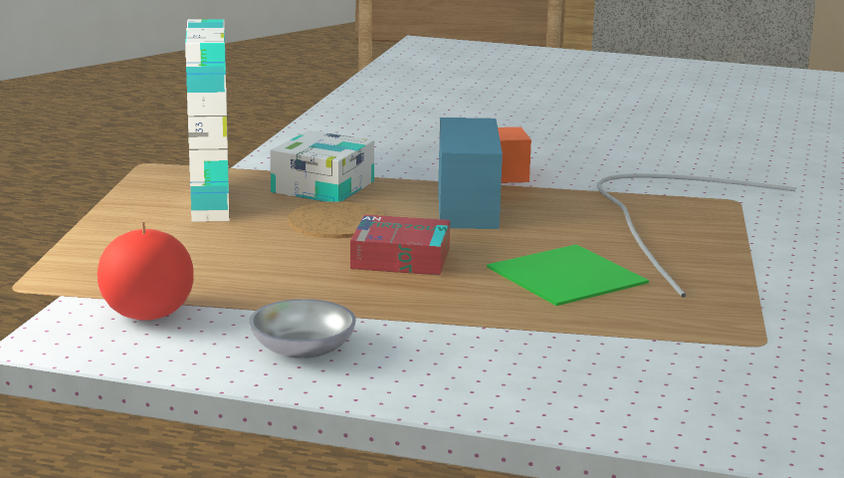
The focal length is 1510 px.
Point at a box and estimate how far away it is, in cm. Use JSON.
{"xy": [321, 166], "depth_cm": 153.4}
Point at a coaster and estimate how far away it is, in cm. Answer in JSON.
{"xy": [329, 218], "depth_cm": 148.8}
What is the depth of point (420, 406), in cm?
112.1
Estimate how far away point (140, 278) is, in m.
1.216
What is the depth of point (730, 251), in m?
1.437
